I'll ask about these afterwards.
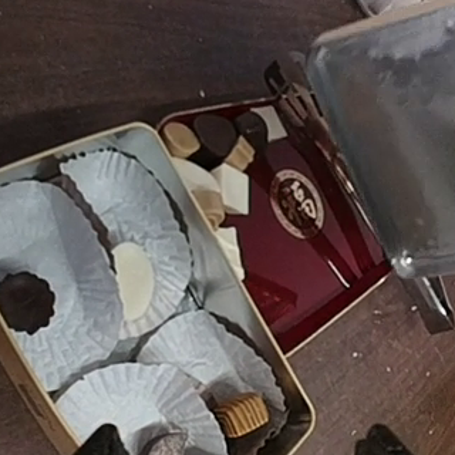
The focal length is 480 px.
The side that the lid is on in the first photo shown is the right.
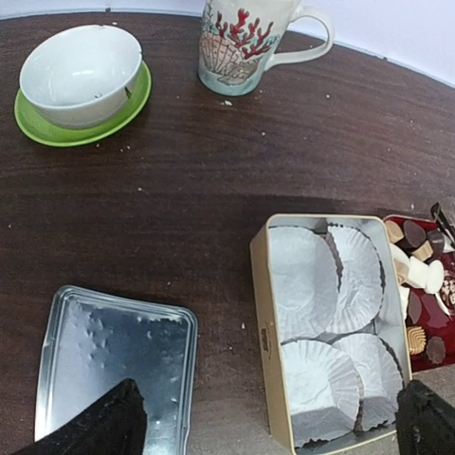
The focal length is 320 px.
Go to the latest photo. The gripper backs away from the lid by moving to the right.
